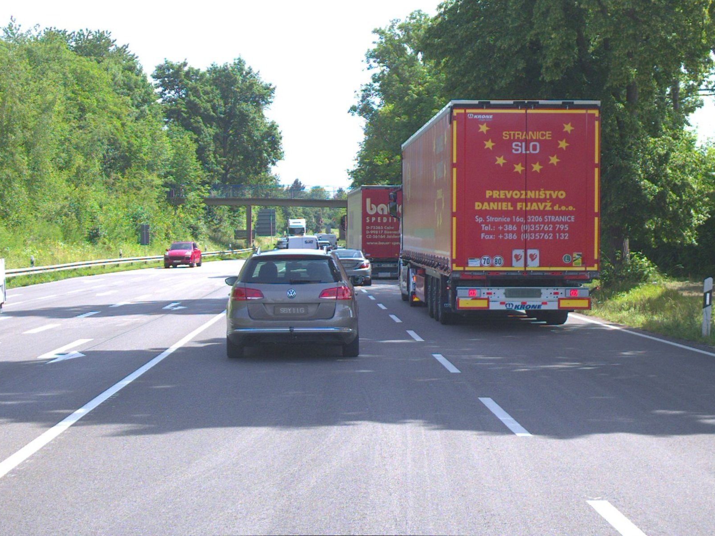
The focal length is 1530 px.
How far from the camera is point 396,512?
866 centimetres

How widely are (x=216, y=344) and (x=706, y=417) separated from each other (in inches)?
433

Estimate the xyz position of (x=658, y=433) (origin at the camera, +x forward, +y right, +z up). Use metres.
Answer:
(12.47, 2.45, -1.33)

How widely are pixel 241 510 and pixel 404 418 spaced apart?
479 centimetres

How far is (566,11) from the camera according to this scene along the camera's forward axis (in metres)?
41.1

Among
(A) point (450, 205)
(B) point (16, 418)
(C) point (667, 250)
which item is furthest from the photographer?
(C) point (667, 250)

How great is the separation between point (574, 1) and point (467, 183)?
17.5 meters

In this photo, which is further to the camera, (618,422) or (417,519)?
(618,422)

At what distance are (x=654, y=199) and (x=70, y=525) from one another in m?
35.9

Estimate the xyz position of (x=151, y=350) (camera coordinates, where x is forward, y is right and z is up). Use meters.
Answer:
(22.12, -2.99, -1.19)

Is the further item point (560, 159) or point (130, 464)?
point (560, 159)

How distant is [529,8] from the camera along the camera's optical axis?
42.2 metres

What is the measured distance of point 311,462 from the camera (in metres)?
10.7

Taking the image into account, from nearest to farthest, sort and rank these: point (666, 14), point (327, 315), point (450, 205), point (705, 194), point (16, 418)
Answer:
point (16, 418), point (327, 315), point (450, 205), point (666, 14), point (705, 194)

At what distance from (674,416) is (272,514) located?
596cm

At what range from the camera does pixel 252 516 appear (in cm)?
861

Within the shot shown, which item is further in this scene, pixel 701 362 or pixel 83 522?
pixel 701 362

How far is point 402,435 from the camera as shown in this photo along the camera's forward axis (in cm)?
1219

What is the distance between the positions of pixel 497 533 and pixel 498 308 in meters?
17.8

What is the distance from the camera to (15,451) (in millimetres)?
11233

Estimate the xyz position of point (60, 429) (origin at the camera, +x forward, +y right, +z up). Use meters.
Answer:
(12.62, -2.45, -1.32)

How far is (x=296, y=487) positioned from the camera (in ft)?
31.9

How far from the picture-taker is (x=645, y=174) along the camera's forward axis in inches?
1675
